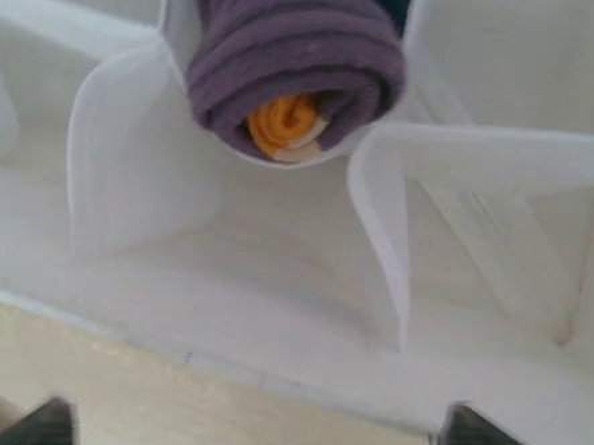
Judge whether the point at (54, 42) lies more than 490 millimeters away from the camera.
no

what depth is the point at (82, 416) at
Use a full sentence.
The point at (82, 416) appears at a camera distance of 224 millimeters.

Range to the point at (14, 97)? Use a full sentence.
The z-distance from the camera to the point at (14, 97) is 218 millimeters.

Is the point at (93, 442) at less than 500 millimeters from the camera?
yes

